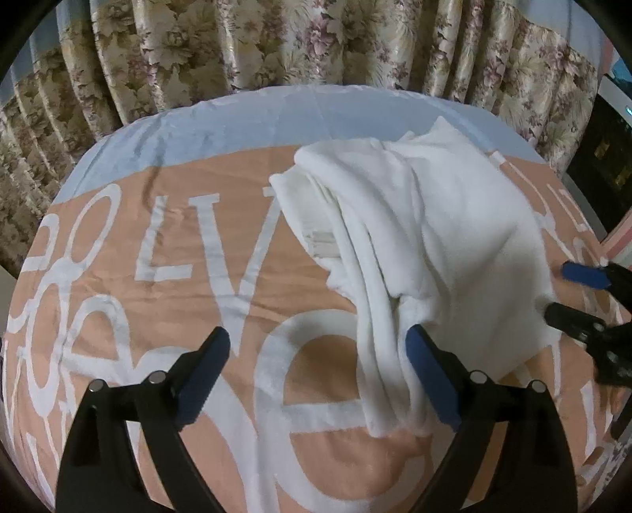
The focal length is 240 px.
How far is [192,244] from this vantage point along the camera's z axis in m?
0.195

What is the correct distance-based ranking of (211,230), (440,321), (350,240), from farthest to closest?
(211,230), (350,240), (440,321)

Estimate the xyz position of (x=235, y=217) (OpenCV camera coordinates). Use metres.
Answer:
(-0.074, -0.038, 0.213)

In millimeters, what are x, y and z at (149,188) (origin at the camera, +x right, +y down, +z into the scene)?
(-206, -86, 239)

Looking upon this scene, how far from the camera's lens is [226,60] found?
18.14 inches

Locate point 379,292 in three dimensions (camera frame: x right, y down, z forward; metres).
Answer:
(0.035, 0.019, 0.131)

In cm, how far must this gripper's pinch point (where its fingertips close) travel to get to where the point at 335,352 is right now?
3.4

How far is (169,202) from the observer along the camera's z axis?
0.737 feet

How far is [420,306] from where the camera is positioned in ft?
0.394

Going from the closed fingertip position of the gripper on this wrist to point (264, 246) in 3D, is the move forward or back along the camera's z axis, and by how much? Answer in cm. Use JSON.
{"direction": "forward", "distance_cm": 6.4}

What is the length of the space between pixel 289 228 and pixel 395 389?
5.83 inches

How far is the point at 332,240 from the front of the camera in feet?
0.607

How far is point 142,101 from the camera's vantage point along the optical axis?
47.9cm

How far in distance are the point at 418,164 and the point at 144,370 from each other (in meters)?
0.282

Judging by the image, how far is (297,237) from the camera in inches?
7.65

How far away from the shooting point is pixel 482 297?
0.135 meters

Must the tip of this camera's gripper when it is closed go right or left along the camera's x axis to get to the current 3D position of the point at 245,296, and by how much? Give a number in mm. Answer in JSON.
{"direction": "left", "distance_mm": 51}

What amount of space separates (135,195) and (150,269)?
5.13 inches

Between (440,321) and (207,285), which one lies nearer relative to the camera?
(440,321)

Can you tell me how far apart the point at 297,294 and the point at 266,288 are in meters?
0.023

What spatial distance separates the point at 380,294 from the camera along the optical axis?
130 millimetres

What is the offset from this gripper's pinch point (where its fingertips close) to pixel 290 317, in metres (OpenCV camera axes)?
(-0.018, 0.005, 0.031)

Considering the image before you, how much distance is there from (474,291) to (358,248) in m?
0.086

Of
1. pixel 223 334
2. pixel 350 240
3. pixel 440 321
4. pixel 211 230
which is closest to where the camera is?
pixel 223 334

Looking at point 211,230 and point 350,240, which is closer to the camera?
point 350,240

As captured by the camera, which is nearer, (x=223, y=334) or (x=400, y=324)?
(x=223, y=334)

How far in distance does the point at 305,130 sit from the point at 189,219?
19.5 cm
